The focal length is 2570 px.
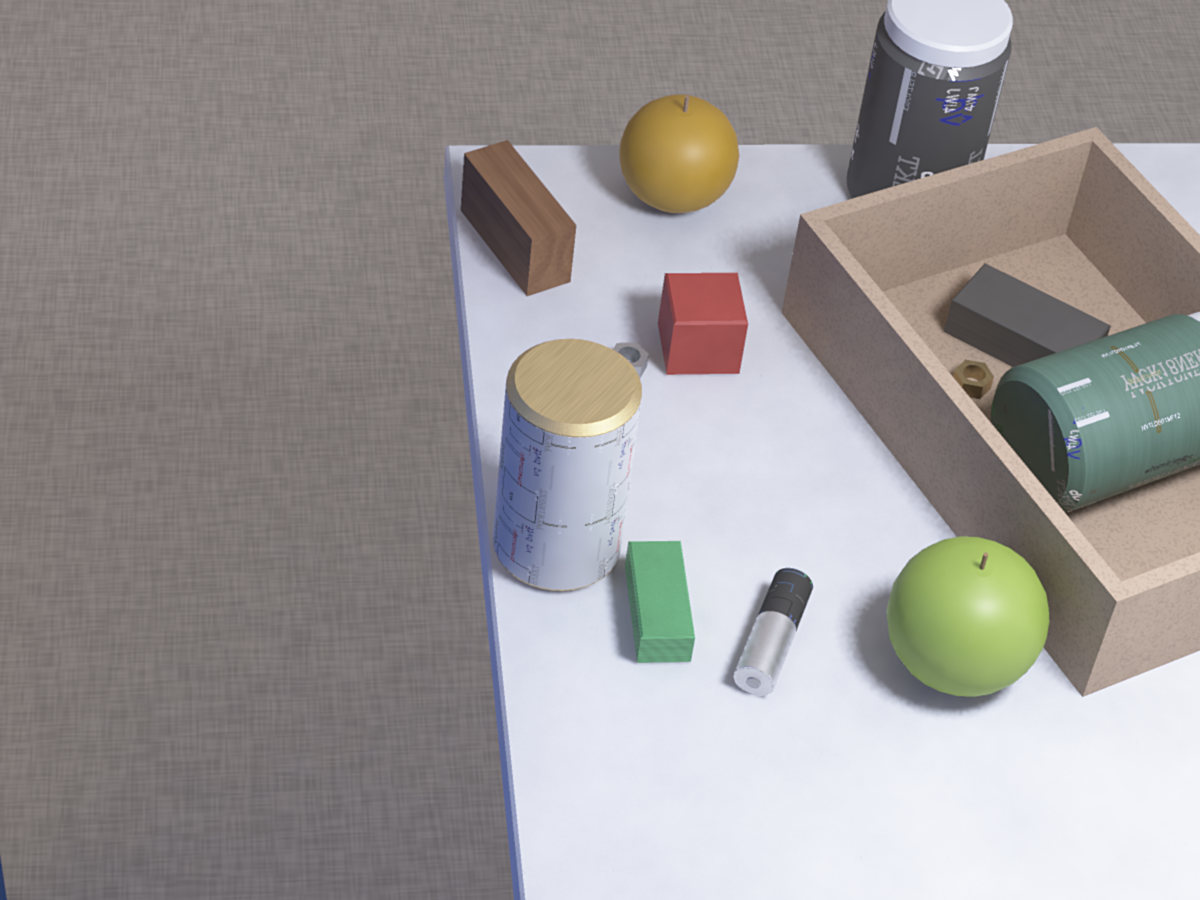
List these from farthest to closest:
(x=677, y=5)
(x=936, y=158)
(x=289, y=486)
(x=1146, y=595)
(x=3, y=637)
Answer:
1. (x=677, y=5)
2. (x=289, y=486)
3. (x=3, y=637)
4. (x=936, y=158)
5. (x=1146, y=595)

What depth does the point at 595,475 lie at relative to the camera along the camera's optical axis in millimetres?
1243

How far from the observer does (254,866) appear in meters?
2.139

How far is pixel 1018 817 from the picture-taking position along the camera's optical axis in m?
1.234

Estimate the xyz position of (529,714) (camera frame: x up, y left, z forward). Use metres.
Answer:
(-0.129, 0.034, 1.252)

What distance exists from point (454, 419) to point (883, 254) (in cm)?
110.2

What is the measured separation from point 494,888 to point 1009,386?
3.089ft

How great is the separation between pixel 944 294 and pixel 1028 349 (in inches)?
2.91

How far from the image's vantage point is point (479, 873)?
215.4cm

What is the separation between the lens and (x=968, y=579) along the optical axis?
1.239 metres

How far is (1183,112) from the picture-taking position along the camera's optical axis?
9.645 ft

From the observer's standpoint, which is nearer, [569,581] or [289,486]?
[569,581]

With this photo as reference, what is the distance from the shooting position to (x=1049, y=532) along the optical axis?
127.1cm

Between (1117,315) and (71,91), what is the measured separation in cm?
161.1

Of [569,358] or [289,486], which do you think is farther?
[289,486]

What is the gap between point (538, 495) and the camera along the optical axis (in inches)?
49.35

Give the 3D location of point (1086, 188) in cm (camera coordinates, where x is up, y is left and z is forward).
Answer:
(15.2, -28.2, 149.2)

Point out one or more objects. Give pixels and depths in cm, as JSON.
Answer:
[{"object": "block", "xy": [659, 602], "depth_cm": 127.9}, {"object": "battery", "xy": [773, 632], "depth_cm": 127.3}]
